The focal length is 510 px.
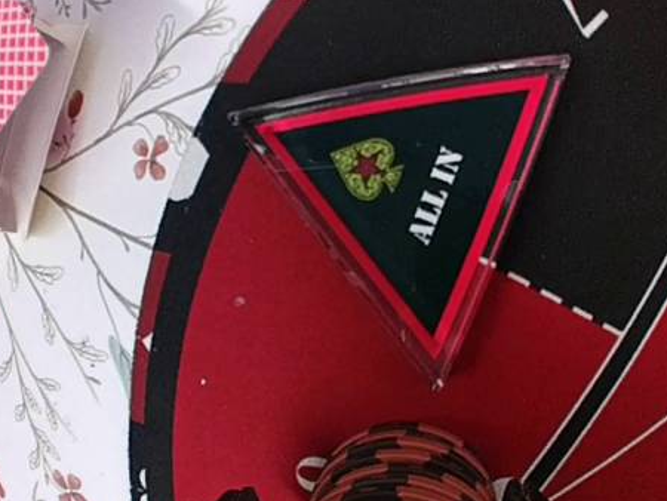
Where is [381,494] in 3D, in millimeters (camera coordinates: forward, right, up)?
(79, 8, -42)

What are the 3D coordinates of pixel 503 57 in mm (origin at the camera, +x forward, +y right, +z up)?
(96, 35, 40)

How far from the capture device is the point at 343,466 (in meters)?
0.093

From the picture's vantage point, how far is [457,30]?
0.098 meters

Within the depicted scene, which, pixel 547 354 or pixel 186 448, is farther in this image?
pixel 186 448

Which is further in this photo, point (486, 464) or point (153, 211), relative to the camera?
point (153, 211)

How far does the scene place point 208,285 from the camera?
0.370 ft

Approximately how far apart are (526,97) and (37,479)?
17.4 centimetres

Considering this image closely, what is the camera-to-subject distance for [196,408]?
4.50 inches

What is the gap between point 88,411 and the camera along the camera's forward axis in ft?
0.412

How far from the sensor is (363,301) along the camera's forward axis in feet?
0.340

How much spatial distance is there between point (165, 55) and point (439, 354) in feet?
0.319

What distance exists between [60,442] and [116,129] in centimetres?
9.2

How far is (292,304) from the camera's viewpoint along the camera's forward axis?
0.354 feet

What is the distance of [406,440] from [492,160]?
0.057m

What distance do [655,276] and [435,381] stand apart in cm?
5.0

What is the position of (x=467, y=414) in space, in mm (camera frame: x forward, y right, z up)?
(98, 27, -34)

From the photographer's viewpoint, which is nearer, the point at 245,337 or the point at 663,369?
the point at 663,369

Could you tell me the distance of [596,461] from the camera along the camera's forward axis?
91 millimetres

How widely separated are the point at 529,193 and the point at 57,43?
13.1 centimetres

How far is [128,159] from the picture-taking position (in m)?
0.121
